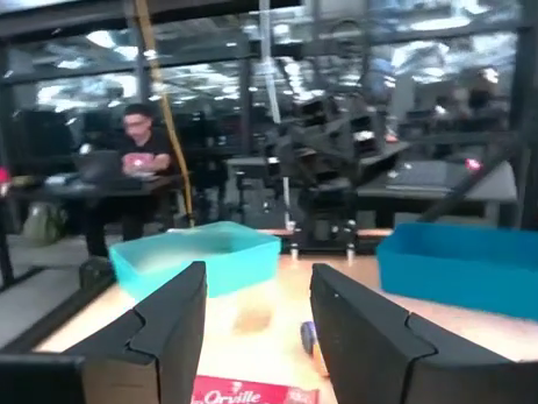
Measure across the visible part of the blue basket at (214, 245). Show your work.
Actual size ~ 28.0 cm
Edges: (117, 278), (281, 247)
Size in pixels = sqrt((281 - 117)**2 + (278 - 247)**2) = 167 px
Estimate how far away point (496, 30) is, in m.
2.52
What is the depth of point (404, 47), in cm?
265.7
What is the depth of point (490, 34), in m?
2.54
